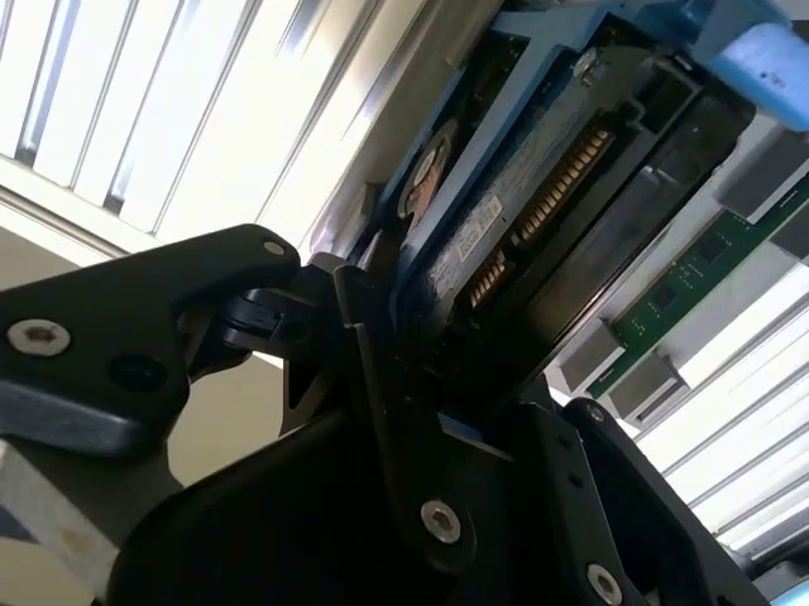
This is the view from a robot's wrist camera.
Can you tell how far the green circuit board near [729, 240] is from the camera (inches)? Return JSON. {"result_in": 8.5}
